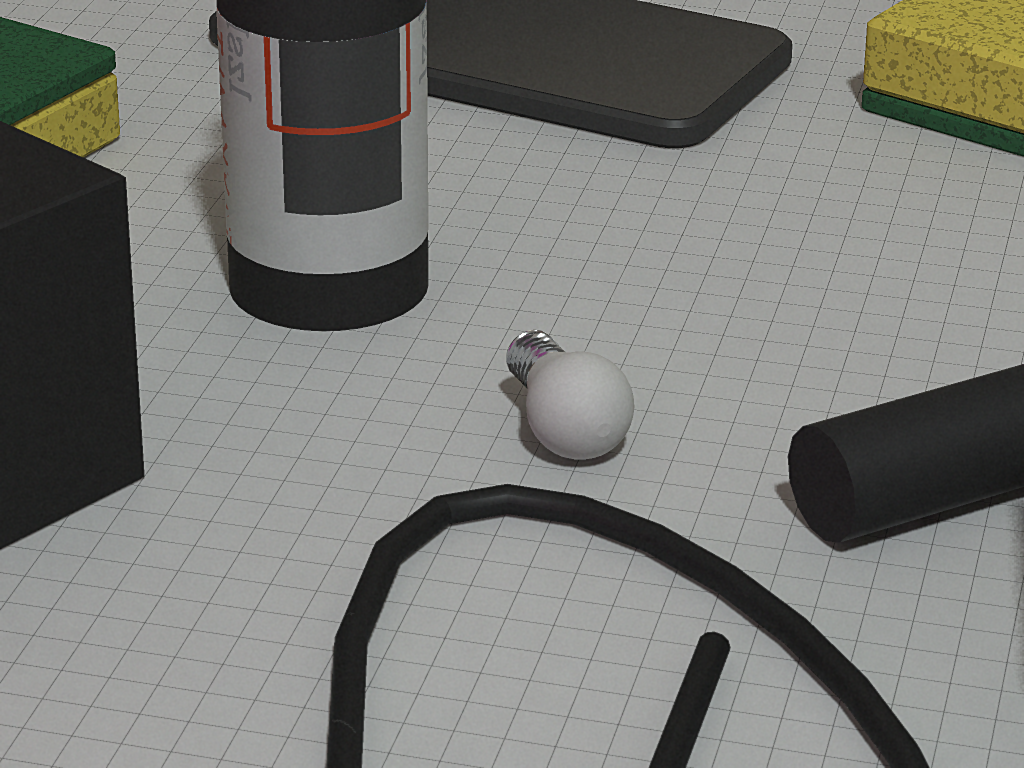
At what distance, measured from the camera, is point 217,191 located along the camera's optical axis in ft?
2.531

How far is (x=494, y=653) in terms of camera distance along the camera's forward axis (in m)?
0.591

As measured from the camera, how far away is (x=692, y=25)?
2.780 ft

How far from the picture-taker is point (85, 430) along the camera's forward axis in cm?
62.9

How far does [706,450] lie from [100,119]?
0.213 metres

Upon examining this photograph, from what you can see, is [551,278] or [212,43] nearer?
[551,278]

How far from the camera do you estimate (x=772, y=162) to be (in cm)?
78.8

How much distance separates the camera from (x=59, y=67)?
775 millimetres

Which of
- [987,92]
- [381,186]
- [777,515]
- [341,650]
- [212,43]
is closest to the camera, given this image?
[341,650]

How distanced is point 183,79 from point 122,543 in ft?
0.782

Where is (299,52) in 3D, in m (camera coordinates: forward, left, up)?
(0.672, 0.047, 0.073)

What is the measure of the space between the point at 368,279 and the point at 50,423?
0.352 ft

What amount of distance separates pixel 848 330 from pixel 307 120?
0.445 feet

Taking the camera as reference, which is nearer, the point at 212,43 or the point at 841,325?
the point at 841,325

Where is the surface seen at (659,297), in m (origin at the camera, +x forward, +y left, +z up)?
(0.722, -0.035, 0.021)

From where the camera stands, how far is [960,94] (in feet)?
2.609

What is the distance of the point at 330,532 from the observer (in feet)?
2.065
